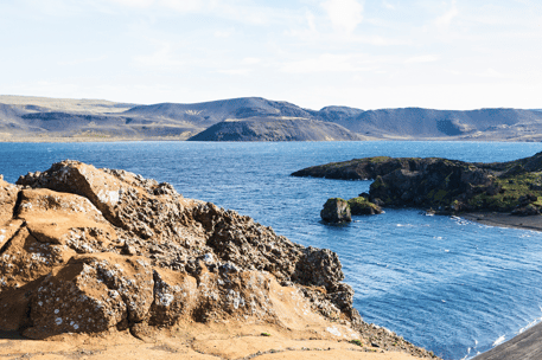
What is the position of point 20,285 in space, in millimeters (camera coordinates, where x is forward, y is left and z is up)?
(25291, 11756, -5104)

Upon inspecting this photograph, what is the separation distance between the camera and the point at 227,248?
114 ft

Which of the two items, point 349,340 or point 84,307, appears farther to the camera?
point 349,340

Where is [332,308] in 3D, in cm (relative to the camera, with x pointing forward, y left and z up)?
(3403, -418, -874)

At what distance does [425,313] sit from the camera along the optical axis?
63.5 m

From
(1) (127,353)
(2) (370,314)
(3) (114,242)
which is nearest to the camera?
(1) (127,353)

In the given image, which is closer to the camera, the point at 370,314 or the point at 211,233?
the point at 211,233

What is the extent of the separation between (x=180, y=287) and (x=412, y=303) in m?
47.9

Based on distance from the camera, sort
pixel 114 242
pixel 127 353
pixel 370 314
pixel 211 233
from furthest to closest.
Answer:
pixel 370 314 → pixel 211 233 → pixel 114 242 → pixel 127 353

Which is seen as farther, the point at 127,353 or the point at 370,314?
the point at 370,314

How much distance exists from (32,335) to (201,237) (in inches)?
510

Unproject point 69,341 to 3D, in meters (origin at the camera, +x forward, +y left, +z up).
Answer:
(23.40, 8.94, -7.28)

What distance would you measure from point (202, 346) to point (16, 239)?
10.6 metres

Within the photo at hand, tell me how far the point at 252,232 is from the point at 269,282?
6429 mm

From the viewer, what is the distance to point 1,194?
92.7 feet

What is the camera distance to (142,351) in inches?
933

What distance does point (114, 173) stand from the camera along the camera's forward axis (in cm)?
3504

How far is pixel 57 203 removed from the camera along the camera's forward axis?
2991cm

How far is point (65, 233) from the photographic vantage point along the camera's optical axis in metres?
27.8

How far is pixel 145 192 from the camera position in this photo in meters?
34.1

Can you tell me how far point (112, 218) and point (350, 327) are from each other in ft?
54.0

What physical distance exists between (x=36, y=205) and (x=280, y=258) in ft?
53.2
